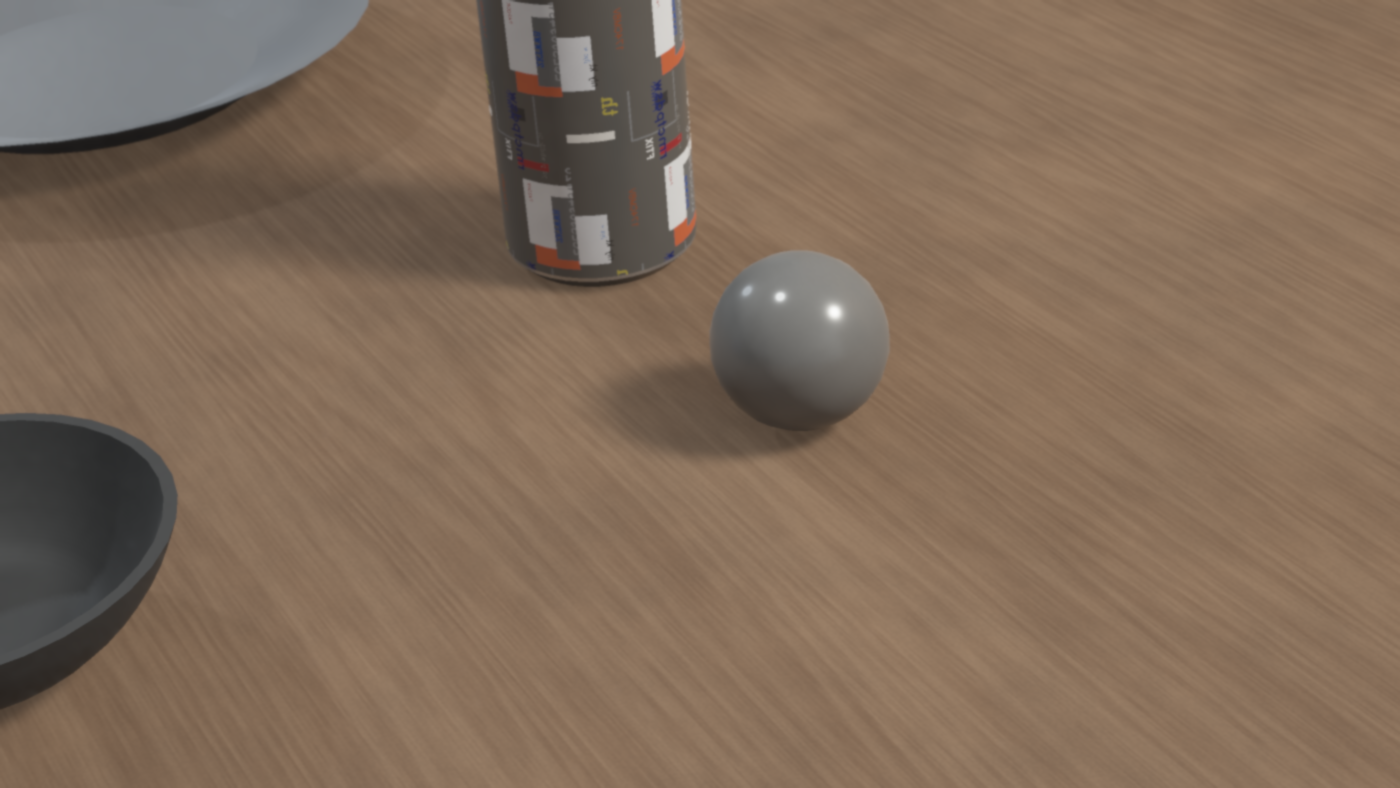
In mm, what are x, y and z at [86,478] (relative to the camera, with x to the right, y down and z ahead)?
(-138, 19, 482)

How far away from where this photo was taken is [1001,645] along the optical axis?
443 mm

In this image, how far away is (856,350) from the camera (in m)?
0.49

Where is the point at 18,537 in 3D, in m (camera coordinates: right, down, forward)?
(-0.154, 0.032, 0.485)

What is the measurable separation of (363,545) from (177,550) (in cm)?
4.3

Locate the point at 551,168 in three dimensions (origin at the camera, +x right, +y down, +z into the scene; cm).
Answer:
(-3.9, -5.9, 55.7)

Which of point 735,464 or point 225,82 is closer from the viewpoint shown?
point 735,464

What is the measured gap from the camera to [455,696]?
0.44 metres

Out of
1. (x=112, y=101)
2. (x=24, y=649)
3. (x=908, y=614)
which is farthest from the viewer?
(x=112, y=101)

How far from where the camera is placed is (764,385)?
19.38 inches

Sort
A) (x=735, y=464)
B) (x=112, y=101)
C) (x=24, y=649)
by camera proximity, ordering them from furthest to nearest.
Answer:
(x=112, y=101) → (x=735, y=464) → (x=24, y=649)

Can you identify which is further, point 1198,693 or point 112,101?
point 112,101

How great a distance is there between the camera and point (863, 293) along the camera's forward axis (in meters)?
0.50

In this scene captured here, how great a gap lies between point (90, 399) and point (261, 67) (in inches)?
7.43

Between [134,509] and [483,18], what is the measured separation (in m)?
0.16

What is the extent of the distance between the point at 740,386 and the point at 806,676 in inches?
3.31

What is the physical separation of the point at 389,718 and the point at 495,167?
0.813 feet

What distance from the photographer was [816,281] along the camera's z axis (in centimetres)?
49.2

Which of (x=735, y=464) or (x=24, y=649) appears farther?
(x=735, y=464)

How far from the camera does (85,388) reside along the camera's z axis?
0.55 m

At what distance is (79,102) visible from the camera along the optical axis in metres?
0.69

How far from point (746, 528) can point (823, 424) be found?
0.117ft

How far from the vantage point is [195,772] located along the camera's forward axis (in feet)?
1.40
